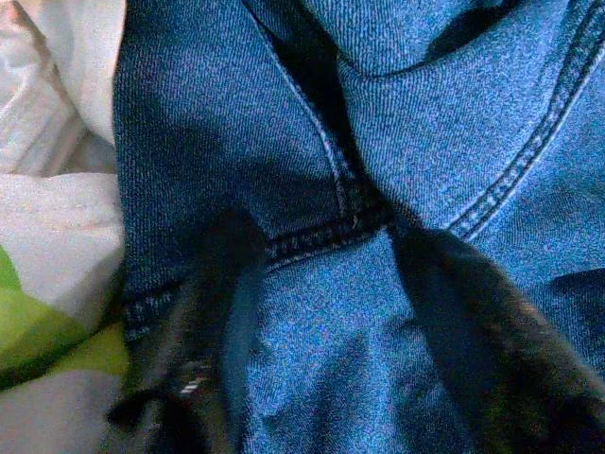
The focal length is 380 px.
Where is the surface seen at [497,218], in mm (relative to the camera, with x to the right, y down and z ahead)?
(56, -1, 109)

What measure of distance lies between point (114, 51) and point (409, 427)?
134mm

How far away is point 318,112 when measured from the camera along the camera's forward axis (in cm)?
10.4

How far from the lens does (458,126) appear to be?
0.097 metres

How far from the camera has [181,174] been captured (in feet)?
0.323

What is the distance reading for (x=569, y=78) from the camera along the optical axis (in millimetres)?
107

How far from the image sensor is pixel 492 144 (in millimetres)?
101

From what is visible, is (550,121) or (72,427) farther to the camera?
(550,121)

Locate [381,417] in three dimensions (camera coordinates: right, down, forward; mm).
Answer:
(24, 59, 115)

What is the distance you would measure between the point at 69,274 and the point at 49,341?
0.044ft

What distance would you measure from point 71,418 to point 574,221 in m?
0.139

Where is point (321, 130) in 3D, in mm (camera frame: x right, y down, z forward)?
(5, -25, 104)

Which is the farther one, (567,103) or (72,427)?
(567,103)

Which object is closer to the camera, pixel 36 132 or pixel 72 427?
pixel 72 427

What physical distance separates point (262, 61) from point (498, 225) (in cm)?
8.2

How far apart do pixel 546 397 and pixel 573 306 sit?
0.098 meters

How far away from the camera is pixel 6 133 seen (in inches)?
3.53

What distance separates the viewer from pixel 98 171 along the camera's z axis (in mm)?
105

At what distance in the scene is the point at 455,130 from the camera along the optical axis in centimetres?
9.7

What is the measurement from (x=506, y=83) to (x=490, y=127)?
0.036 feet

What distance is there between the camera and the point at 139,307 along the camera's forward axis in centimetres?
8.9
